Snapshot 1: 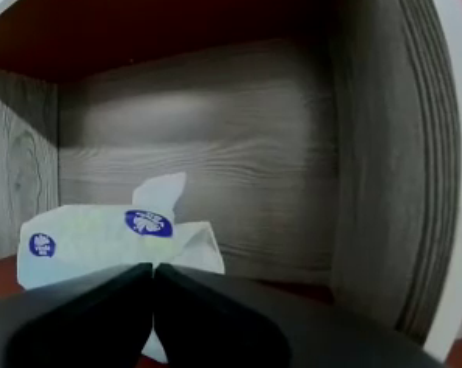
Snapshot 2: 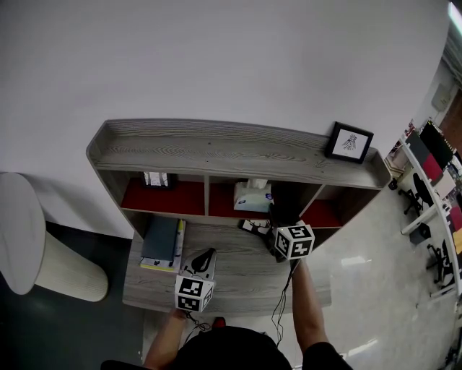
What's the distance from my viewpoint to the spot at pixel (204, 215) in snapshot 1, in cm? About 20.6 centimetres
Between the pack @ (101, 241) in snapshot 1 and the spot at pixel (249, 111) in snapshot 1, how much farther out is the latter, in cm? About 6.9 centimetres
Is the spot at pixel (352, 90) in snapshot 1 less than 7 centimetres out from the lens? No
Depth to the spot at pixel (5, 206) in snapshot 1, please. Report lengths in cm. About 16.7 centimetres
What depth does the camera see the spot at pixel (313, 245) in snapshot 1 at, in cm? About 19.2 centimetres
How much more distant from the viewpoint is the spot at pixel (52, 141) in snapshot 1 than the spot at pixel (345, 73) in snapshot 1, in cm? About 7.8 centimetres
